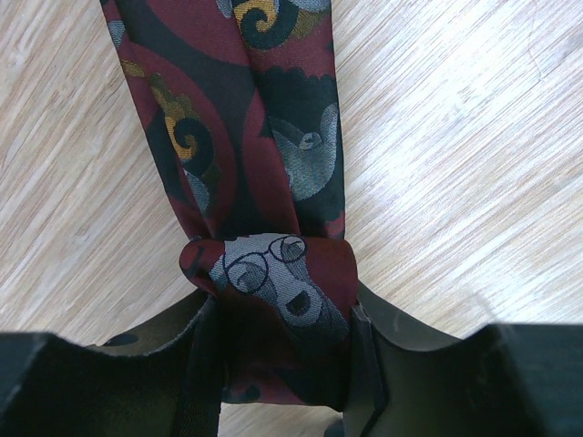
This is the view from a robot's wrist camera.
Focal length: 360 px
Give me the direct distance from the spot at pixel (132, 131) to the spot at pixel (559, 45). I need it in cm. 14.6 centimeters
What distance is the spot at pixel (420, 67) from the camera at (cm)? 11.8 centimeters
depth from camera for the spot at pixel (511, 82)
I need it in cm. 11.9 centimeters
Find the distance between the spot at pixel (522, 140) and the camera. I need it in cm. 12.7 centimeters
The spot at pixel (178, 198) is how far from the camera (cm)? 12.9 centimeters
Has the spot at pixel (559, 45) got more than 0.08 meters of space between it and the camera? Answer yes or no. yes
